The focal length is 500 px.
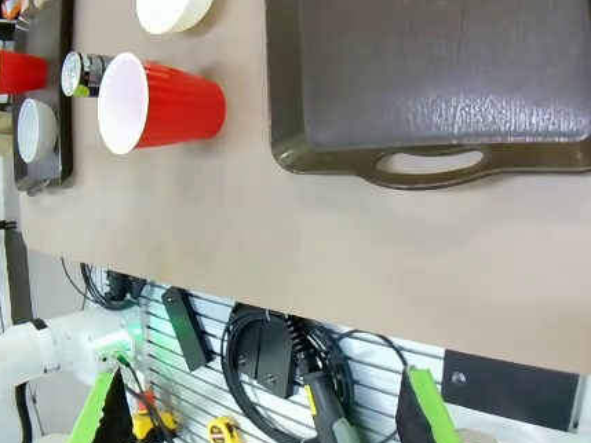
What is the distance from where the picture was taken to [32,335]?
0.84 meters

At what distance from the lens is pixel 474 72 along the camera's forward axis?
0.33 metres

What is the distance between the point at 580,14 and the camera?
270 mm

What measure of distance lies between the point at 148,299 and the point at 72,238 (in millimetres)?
194

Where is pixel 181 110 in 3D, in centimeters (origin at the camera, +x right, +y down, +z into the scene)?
(-10.8, -10.7, 46.3)

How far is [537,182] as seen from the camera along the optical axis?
0.31 meters

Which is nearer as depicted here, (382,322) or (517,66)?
(517,66)

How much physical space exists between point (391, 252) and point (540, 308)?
0.13 m

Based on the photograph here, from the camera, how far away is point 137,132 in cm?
43.8

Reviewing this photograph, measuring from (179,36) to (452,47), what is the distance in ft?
1.14

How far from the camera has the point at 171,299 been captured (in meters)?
0.84

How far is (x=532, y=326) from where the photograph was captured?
31.7 centimetres

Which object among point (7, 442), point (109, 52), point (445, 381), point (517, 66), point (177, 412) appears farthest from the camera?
point (7, 442)

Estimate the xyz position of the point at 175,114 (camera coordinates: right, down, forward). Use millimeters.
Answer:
(-112, -102, 458)

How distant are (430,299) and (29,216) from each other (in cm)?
91.4

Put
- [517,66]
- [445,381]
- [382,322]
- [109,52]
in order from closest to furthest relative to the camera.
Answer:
[517,66], [382,322], [445,381], [109,52]

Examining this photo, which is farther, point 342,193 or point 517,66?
point 342,193

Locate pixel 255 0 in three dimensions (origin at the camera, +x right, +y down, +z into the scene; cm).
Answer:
(-3.7, -22.2, 46.9)

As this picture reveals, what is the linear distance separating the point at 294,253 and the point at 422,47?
0.718 feet

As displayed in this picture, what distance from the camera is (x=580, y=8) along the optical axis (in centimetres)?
26.9

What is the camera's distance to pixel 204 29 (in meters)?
0.52

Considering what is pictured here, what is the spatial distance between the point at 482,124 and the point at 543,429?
315mm
